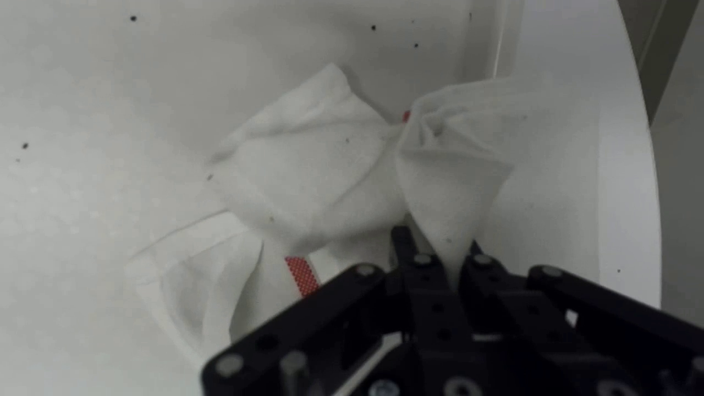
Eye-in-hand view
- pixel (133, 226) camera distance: 187mm.
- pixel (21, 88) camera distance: 172mm.
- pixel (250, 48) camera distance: 187mm.
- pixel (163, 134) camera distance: 185mm.
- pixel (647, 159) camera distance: 242mm.
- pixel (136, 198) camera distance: 186mm.
